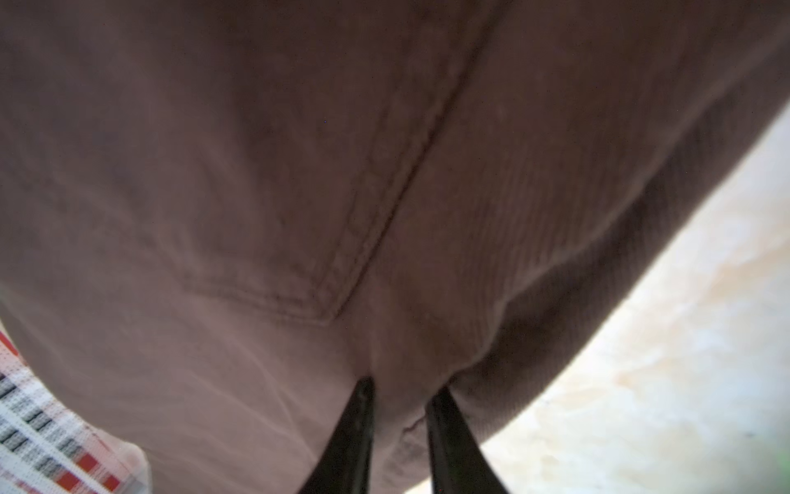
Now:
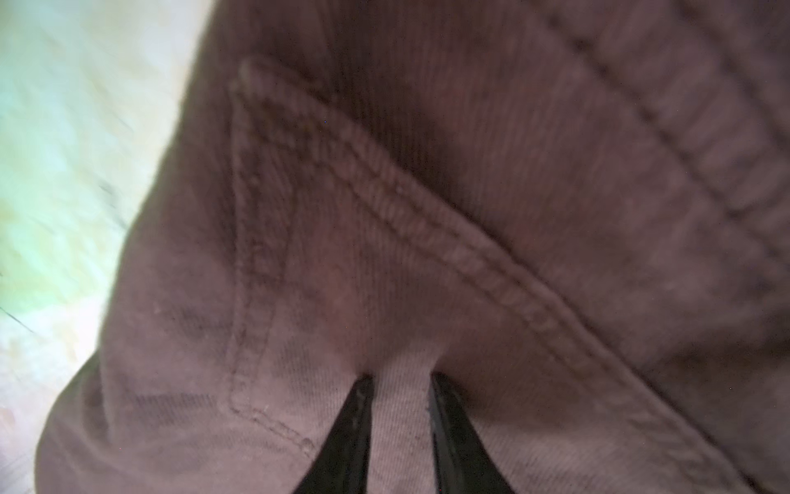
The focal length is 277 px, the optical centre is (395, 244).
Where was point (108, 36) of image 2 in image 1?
out of view
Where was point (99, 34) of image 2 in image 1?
out of view
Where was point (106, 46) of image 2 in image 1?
out of view
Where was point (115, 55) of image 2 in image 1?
out of view
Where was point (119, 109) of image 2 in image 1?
out of view
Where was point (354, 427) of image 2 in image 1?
on the gripper
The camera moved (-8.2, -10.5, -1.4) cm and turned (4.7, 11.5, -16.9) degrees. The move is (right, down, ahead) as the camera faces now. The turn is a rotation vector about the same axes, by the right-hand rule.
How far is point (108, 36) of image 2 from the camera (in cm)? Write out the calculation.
In image 1: out of view, so can't triangulate
Estimated depth ≈ 9.5 cm
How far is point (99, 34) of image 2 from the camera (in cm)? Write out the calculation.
In image 1: out of view, so can't triangulate
Estimated depth ≈ 9.6 cm
